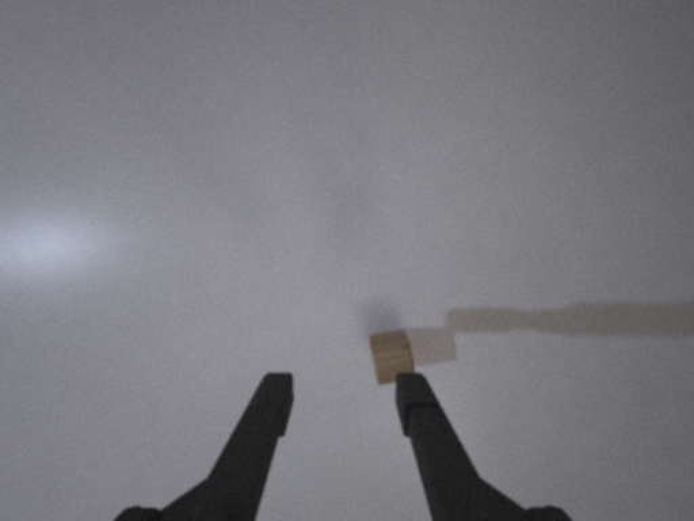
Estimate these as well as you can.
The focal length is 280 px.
1. how far away is the block @ (x=391, y=356) from pixel (x=130, y=124)
17.6 cm
2. What is the distance between pixel (x=178, y=178) and pixel (x=563, y=368), measured point to point?
23.8 cm
3. I'd like the distance from the camera to pixel (x=178, y=178).
14.5 cm
4. Does the block @ (x=391, y=356) fall at a range of less than 9 cm from the camera? True or false?
False
5. Given pixel (x=105, y=7) and pixel (x=563, y=368), return the one closer to the camera.
Pixel (x=105, y=7)
